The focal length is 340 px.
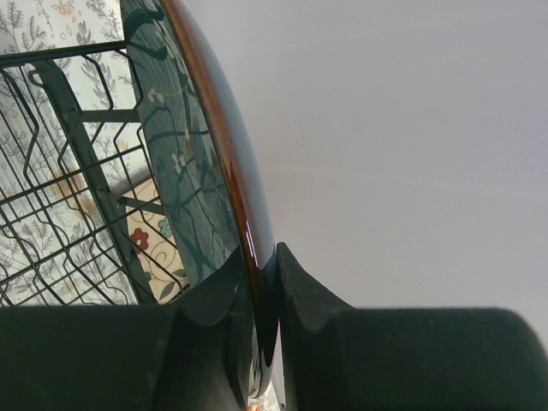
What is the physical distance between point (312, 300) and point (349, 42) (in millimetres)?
417

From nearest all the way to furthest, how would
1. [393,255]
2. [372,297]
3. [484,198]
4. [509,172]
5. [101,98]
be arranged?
[509,172] → [484,198] → [101,98] → [393,255] → [372,297]

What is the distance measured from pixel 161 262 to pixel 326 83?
1.231ft

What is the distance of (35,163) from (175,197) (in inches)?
11.61

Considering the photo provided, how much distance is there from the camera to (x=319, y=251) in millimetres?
620

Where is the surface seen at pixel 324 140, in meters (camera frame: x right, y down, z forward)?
(0.087, -0.102, 0.504)

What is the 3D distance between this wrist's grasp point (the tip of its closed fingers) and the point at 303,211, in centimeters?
45.2

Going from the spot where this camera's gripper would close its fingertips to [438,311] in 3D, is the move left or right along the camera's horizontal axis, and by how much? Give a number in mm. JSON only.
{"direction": "right", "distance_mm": 19}

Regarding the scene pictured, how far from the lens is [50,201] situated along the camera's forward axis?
412mm

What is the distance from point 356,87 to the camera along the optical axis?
43.9cm

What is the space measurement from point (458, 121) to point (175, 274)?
47.7 centimetres

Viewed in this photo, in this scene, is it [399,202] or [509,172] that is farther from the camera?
[399,202]

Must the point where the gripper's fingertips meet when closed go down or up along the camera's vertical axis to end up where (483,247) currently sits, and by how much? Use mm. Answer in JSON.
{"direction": "down", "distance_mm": 34}

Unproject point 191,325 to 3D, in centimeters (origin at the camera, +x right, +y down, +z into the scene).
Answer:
(-1.0, 1.5, 4.2)

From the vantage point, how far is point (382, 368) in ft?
0.10

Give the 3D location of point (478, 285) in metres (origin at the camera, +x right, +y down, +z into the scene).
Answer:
(0.298, 0.109, 0.468)

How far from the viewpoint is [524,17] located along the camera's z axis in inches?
12.42

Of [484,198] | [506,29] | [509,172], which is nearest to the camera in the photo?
[506,29]

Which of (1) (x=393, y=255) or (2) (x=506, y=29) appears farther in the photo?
(1) (x=393, y=255)

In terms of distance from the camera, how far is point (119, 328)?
0.03 meters

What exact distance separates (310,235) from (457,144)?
29.0 centimetres

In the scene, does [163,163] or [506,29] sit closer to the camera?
[163,163]

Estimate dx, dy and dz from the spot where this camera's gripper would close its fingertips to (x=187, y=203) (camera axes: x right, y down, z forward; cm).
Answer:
(-4.3, -2.1, 4.1)

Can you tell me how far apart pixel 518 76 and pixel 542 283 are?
0.848 ft

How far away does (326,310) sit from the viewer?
0.246 feet

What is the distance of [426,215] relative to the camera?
1.527ft

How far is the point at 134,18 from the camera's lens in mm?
157
